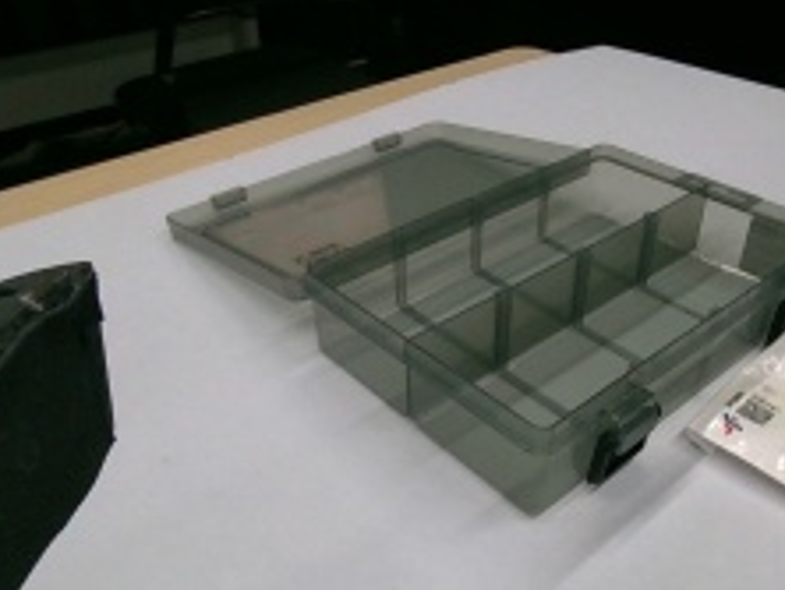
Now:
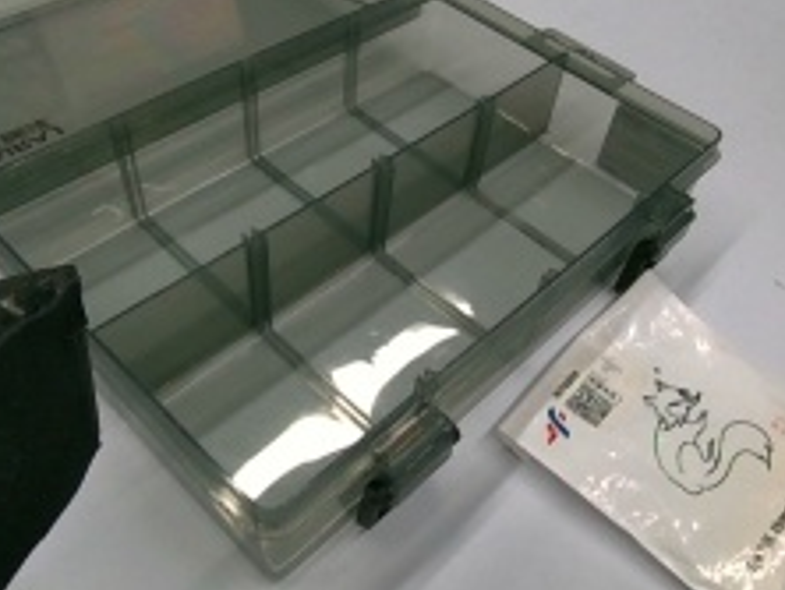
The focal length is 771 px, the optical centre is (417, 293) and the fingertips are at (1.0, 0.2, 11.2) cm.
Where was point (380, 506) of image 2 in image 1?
[608, 459]
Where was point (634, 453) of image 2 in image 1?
out of view
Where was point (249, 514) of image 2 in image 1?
[529, 434]
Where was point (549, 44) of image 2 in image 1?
[693, 182]
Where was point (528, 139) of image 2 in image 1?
[682, 253]
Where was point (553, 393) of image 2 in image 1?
[725, 404]
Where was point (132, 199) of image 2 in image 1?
[400, 291]
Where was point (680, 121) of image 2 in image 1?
out of view
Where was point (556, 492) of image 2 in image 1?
[737, 472]
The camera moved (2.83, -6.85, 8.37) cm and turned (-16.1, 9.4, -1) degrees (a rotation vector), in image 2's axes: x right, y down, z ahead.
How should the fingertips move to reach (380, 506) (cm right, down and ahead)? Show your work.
In image 1: (608, 459)
Lens distortion: small
With the camera's turn undone = (608, 459) rotated by (16.1, -9.4, 1) degrees = (474, 240)
Shift in y = 240 - 506 = -266 px
Pixels from centre = 240 - 293 = -53 px
Depth = (focal length × move down - pixels from centre × move ahead) / shift = (771 × (-6.85) - (-53) × 8.37) / (-266) = (-5281.35 - (-443.61)) / (-266) = -4837.74 / (-266) = 18.2 cm
Right of the camera = (x - centre x) × depth / focal length = (380 - 417) × 18.2 / 771 = -0.9 cm
Down from the camera = (y - centre y) × depth / focal length = (506 - 293) × 18.2 / 771 = 5.0 cm
From the fingertips = (right, down, depth) - fingertips = (-0.9, 5.0, 18.2) - (1.0, 0.2, 11.2) = (-1.9, 4.8, 7.0) cm
If I closed now, would that point be between the fingertips? no
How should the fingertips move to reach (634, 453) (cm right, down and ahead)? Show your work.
In image 1: out of view, so can't triangulate
Depth ≈ 21.1 cm
Right of the camera = (x - centre x) × depth / focal length = (634 - 417) × 21.1 / 771 = 5.9 cm
Down from the camera = (y - centre y) × depth / focal length = (453 - 293) × 21.1 / 771 = 4.4 cm
From the fingertips = (right, down, depth) - fingertips = (5.9, 4.4, 21.1) - (1.0, 0.2, 11.2) = (4.9, 4.2, 9.9) cm
If I closed now, would that point be between the fingertips? no
